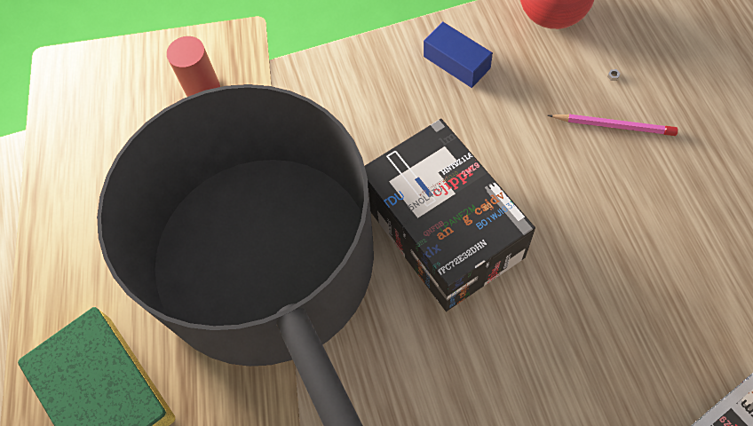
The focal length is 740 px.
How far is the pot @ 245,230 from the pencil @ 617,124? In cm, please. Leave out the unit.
35.0
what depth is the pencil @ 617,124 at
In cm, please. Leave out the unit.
67.3
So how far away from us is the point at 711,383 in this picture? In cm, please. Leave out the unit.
57.8
